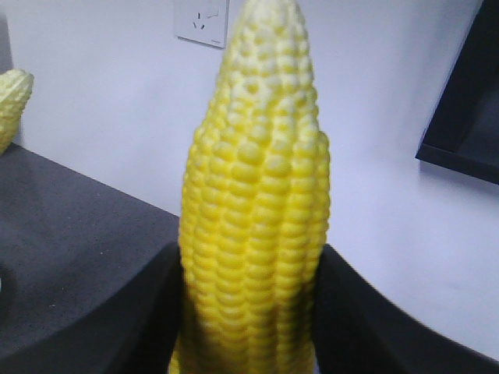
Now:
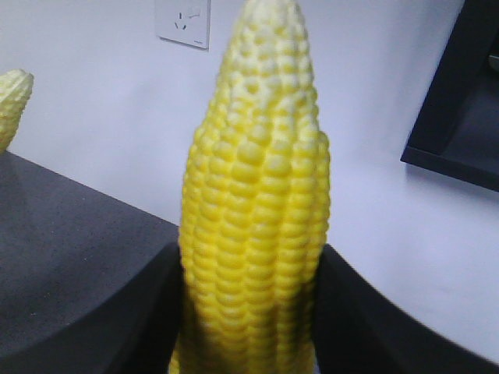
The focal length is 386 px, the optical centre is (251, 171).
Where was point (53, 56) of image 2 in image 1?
[71, 54]
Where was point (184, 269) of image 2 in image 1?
on the gripper
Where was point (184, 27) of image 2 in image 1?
[202, 27]
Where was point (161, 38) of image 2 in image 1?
[178, 37]
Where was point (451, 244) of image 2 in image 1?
[463, 241]
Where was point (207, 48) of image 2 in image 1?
[224, 48]
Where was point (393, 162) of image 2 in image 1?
[407, 160]
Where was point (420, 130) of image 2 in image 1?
[436, 128]
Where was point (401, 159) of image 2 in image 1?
[416, 156]
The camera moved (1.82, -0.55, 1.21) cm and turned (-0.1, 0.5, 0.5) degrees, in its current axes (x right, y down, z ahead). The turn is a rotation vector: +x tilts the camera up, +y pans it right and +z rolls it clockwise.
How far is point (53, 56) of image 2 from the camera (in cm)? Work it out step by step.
In image 1: (71, 54)
Lens distortion: small
Corrected for the turn = (71, 54) rotated by (0.1, -0.5, -0.5) degrees = (66, 54)
Parallax in x = 66 - 53 = 13 px
Pixels from centre = 66 - 251 = -185 px
Depth = (focal length × move right - pixels from centre × move ahead) / parallax = (386 × 1.82 - (-185) × 1.21) / 13 = (702.52 - (-223.85)) / 13 = 926.37 / 13 = 71.3 cm
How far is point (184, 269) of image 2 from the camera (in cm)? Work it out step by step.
In image 1: it moves with the camera, so can't triangulate
Depth by eye ≈ 10.7 cm
